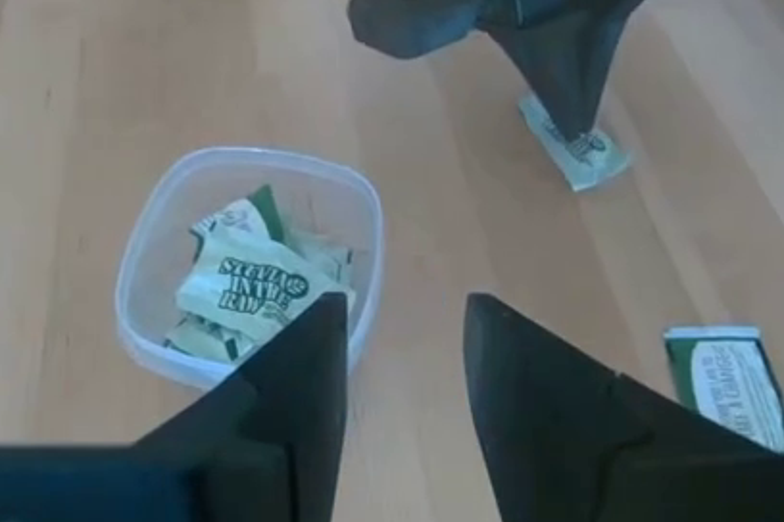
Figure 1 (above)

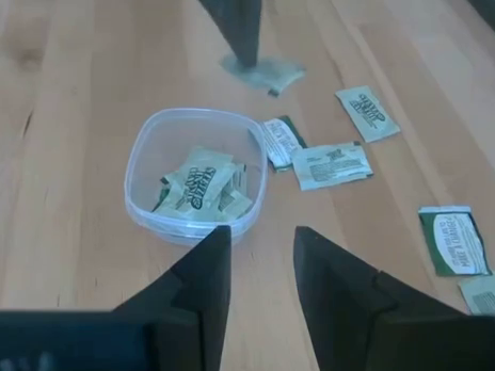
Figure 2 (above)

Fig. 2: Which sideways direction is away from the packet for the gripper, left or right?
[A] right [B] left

B

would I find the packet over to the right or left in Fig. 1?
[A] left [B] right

A

